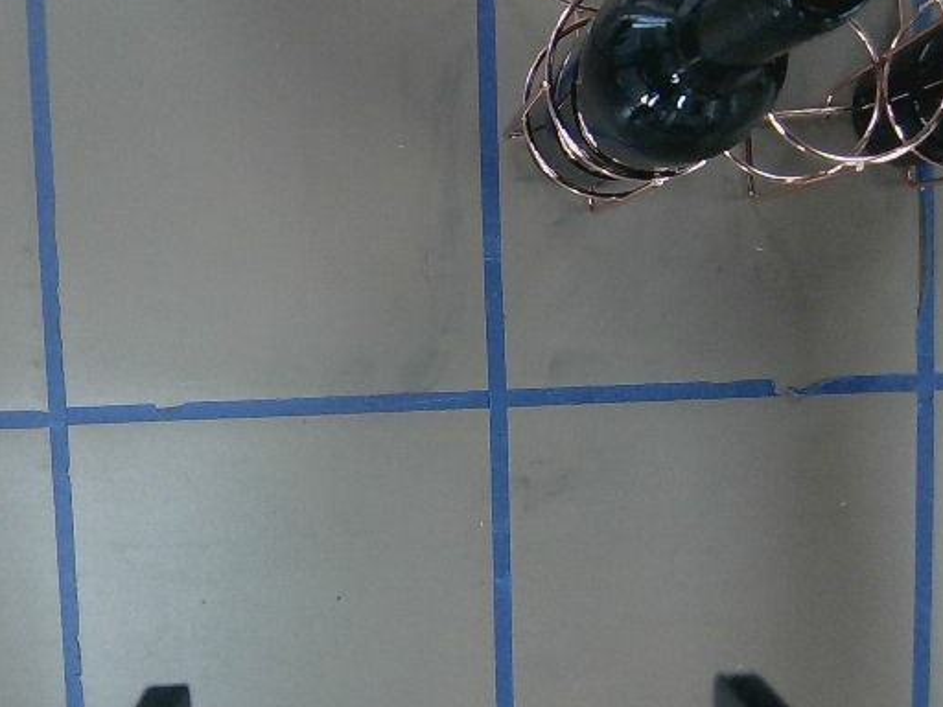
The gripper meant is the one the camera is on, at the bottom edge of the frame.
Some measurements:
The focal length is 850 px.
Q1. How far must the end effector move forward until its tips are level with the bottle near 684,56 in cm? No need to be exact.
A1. 13 centimeters

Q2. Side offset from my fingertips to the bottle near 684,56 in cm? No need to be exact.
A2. 9 centimeters right

